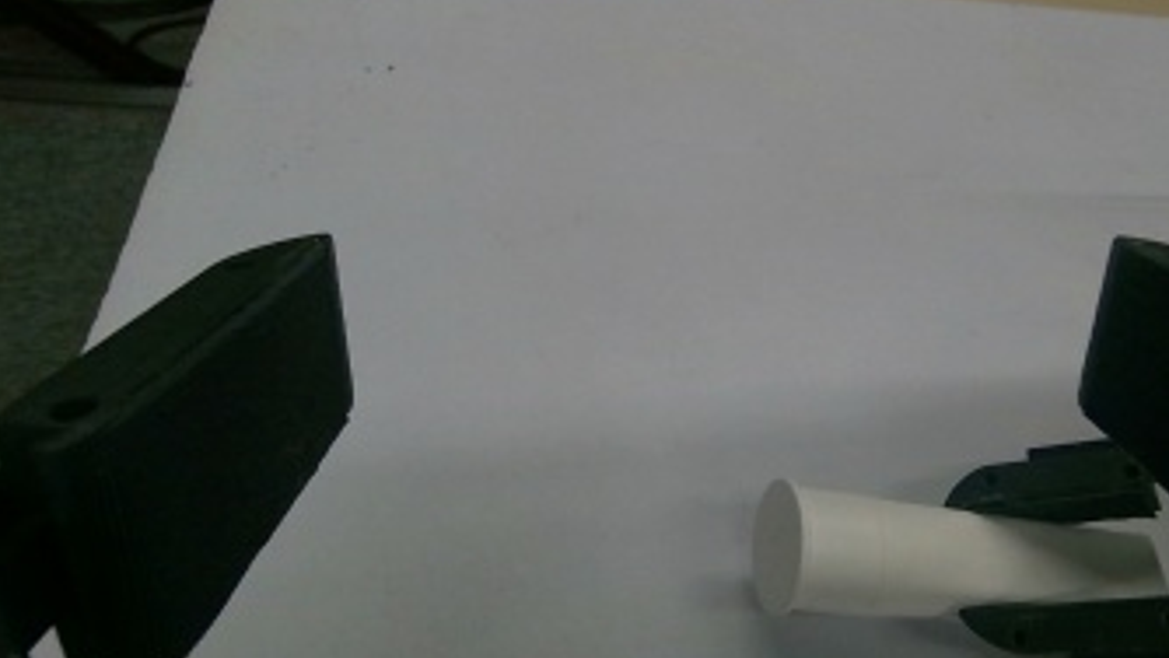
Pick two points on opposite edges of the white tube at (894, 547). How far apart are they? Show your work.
Physical span ≈ 9.0 cm
Edge pixels: (754, 547), (1153, 547)
Span in pixels = 1153 − 754 = 399 px
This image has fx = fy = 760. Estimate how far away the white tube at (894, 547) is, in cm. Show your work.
Distance from the camera = focal length × physical span ÷ span in pixels = 760 × 9.0 ÷ 399 = 17.1 cm
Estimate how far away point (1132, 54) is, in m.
0.427
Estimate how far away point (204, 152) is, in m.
0.234
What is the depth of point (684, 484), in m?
0.193
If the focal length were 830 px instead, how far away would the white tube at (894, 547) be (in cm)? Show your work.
Distance from the camera = focal length × physical span ÷ span in pixels = 830 × 9.0 ÷ 399 = 18.7 cm
